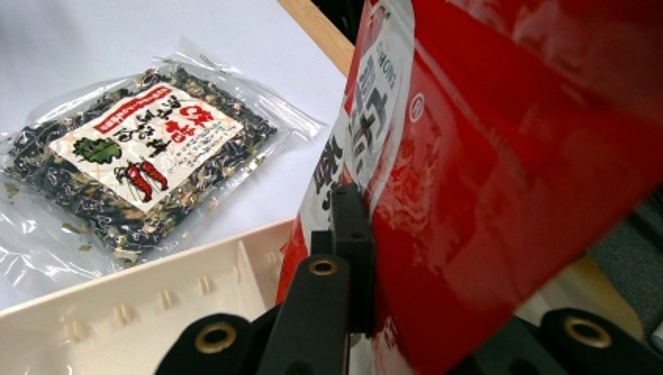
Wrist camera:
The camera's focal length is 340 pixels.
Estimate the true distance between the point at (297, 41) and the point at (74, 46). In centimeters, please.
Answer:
They're about 25.0 centimeters apart.
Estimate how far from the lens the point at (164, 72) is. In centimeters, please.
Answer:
Roughly 34.8 centimeters from the viewpoint.
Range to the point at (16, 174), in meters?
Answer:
0.255 meters, roughly.
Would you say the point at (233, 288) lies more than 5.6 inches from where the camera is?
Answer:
yes
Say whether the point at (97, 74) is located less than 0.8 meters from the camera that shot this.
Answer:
yes
